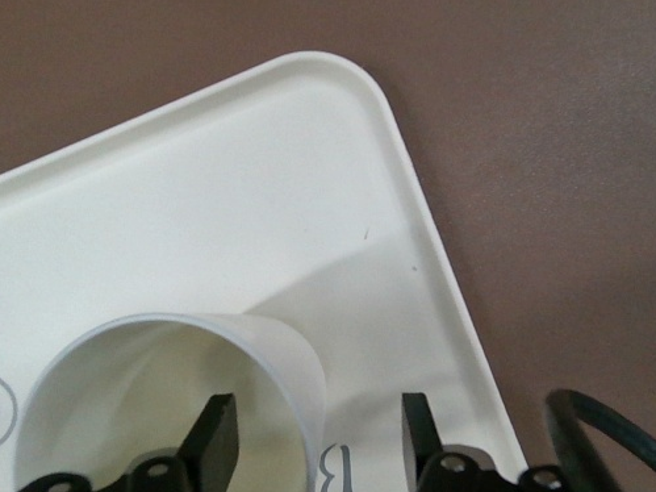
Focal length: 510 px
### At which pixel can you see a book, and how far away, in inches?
I don't see the book anywhere in the frame.

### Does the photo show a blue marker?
no

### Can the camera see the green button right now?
no

### Camera-to-cup seen at [124, 387] range? Use a full sentence.
The cup seen at [124, 387] has a depth from the camera of 6.7 inches.

